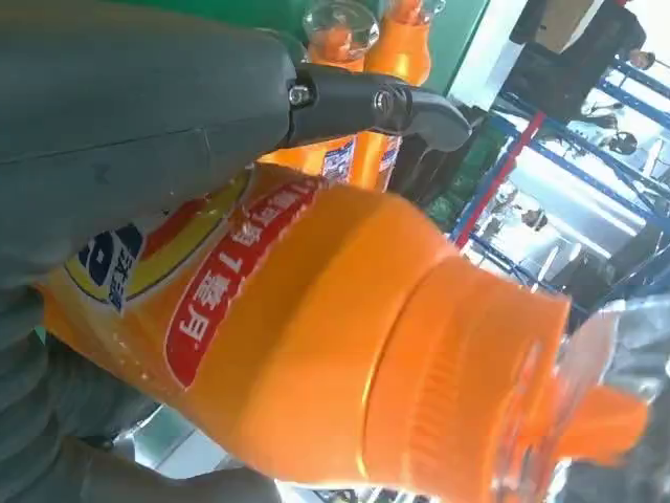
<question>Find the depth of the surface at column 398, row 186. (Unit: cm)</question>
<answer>78.5 cm.</answer>
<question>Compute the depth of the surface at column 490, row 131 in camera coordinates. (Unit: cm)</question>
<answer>Close to 245.3 cm.</answer>
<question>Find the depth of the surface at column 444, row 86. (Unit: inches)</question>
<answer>29.5 in or so.</answer>
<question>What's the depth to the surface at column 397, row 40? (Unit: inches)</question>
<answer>Somewhere near 16.4 in.</answer>
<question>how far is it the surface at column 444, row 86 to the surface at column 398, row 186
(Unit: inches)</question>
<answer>Somewhere around 7.2 in.</answer>
